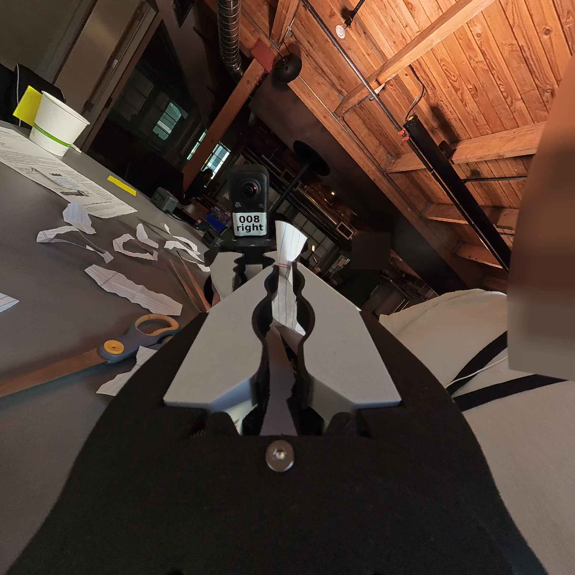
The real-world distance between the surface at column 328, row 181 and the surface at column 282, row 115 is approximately 4 ft.
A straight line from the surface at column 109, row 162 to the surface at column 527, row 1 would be 17 ft long.
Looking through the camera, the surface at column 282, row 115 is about 12 ft away.
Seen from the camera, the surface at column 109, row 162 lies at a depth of 13 ft.
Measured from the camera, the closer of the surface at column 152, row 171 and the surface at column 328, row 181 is the surface at column 152, row 171.
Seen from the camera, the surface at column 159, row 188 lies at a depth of 3 ft.
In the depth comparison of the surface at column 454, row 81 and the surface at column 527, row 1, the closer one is the surface at column 527, row 1.
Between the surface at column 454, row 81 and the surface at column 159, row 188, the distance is 10 ft.
